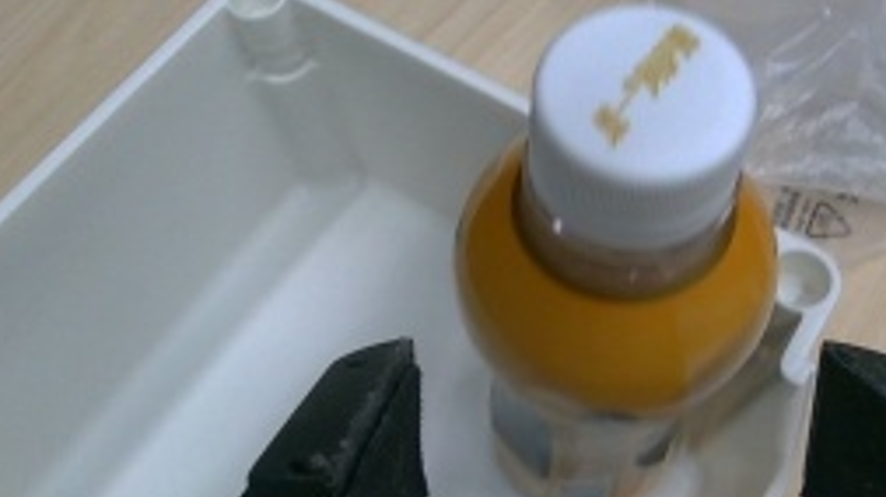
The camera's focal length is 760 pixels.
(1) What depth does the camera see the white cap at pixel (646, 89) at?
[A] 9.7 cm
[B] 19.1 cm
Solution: [A] 9.7 cm
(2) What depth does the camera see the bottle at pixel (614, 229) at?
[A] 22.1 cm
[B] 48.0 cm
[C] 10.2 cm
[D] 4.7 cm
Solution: [C] 10.2 cm
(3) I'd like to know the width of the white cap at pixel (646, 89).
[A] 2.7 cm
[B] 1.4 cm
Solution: [A] 2.7 cm
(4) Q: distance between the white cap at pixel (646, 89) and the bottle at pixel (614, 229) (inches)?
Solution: 0.7 in.
